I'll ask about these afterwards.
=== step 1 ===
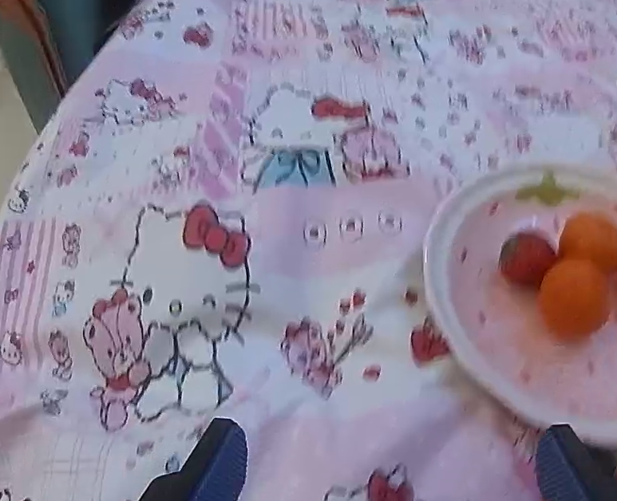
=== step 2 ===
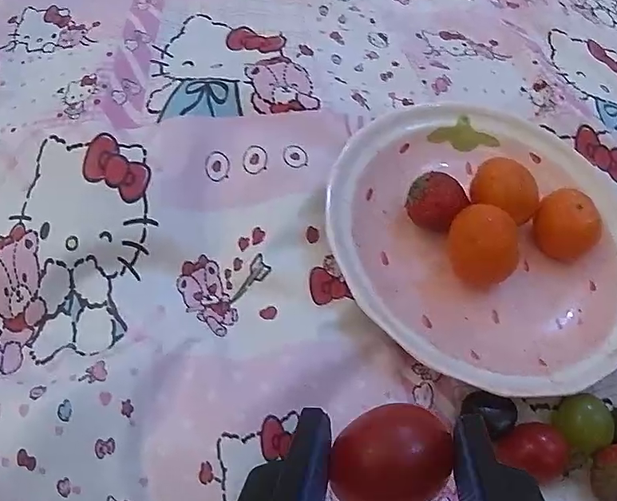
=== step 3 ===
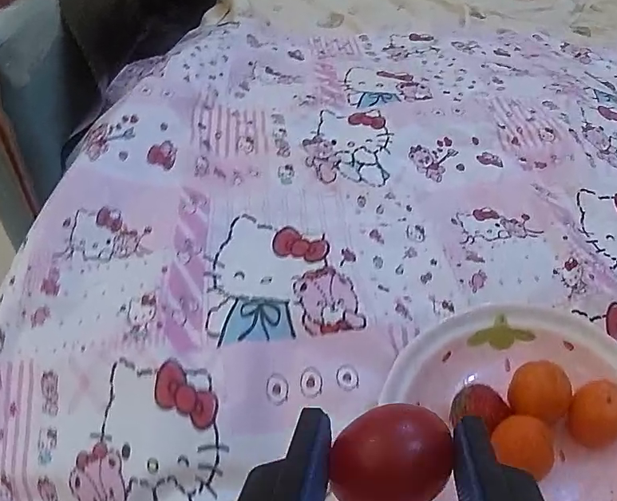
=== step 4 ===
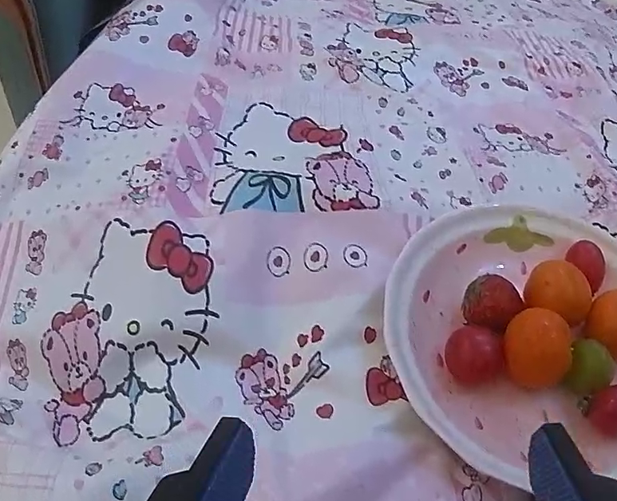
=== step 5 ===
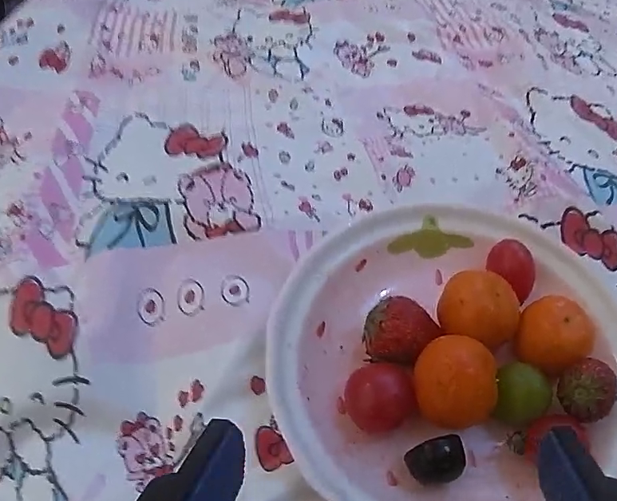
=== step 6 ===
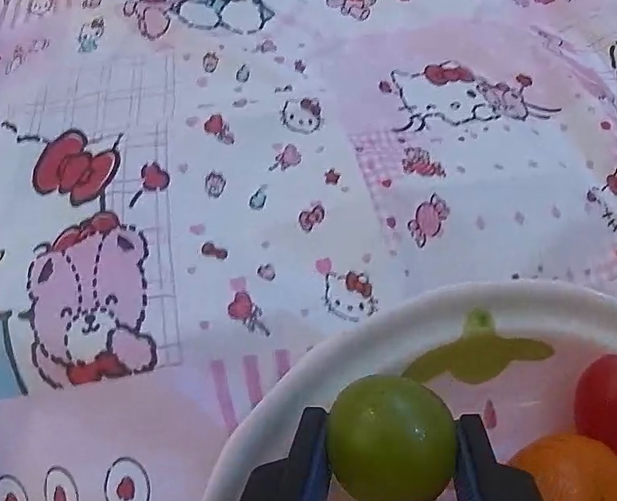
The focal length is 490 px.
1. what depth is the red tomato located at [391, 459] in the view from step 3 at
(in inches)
About 4.1 inches from the camera.
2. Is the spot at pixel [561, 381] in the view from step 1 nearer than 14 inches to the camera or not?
Yes
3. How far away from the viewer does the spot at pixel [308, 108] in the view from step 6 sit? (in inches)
Looks like 7.8 inches.
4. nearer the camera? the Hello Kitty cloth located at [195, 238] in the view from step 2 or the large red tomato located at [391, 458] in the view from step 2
The large red tomato is closer to the camera.
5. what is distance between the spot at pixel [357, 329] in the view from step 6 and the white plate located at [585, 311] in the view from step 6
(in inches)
My estimate is 3.0 inches.
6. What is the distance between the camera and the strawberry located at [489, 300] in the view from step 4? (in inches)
The depth is 10.0 inches.
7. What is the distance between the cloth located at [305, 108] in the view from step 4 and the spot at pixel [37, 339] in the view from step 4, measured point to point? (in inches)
About 10.4 inches, straight-line.
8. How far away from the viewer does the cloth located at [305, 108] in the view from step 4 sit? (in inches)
Approximately 15.4 inches.
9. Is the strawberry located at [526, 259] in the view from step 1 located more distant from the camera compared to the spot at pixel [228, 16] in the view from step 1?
No
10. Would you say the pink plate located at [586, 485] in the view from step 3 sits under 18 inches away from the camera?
Yes
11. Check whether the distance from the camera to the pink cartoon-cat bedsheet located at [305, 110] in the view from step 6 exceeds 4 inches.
Yes
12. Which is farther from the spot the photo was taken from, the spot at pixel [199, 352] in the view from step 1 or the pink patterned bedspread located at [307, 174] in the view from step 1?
The pink patterned bedspread located at [307, 174] in the view from step 1 is more distant.
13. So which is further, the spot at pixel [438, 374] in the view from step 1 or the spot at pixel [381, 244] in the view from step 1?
I'd go with the spot at pixel [381, 244] in the view from step 1.
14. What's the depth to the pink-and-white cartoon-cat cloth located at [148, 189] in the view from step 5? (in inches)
Depth: 11.0 inches.
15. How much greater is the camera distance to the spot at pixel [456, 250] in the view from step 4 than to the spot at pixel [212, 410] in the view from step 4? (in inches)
2.6 inches behind.
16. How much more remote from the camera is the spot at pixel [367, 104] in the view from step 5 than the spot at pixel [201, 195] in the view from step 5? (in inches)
My estimate is 3.5 inches.
